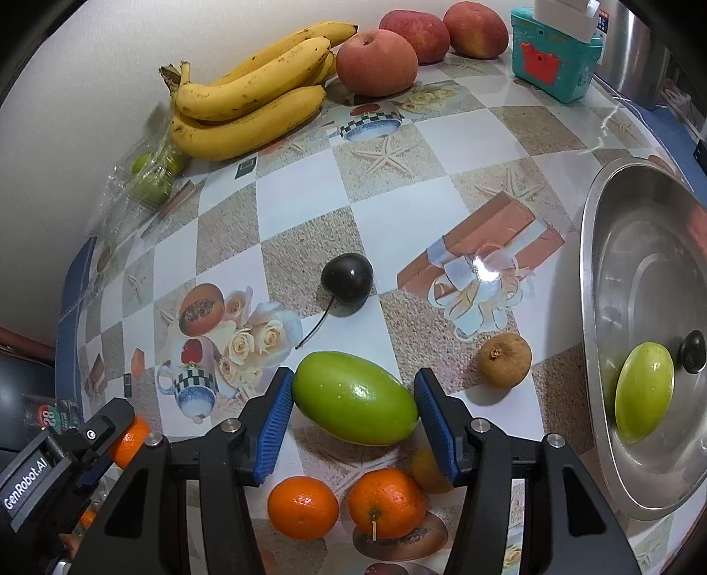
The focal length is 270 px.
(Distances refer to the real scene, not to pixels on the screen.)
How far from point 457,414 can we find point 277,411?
0.201 feet

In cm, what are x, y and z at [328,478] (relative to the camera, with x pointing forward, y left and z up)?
(12.8, 1.3, -9.7)

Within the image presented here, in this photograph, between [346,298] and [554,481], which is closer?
[554,481]

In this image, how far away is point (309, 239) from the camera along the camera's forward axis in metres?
0.167

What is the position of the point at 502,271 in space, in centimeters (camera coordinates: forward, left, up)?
(13.0, -8.1, 1.8)

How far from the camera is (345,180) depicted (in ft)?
0.562

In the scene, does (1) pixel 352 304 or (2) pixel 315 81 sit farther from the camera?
(2) pixel 315 81

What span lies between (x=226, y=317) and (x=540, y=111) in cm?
30.5

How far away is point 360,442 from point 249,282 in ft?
0.410

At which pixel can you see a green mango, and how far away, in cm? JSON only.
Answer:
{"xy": [354, 398], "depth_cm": 9.8}

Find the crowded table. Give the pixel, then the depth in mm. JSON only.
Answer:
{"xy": [305, 208], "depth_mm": 174}

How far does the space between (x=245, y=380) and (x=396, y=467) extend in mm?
104

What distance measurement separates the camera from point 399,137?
0.559ft

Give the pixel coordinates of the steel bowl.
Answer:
[592,248]

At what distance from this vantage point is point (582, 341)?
10.7 centimetres

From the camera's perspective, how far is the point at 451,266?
13.9cm

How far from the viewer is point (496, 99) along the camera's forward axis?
159 mm

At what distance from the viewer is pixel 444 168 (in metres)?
0.154

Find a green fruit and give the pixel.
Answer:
[643, 392]

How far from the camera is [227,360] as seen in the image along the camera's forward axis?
0.165m

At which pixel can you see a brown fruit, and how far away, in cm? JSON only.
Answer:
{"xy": [504, 361], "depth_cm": 10.1}

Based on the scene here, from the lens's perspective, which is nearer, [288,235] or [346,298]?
[346,298]

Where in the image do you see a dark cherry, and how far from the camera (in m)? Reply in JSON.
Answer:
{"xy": [347, 277], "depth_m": 0.135}
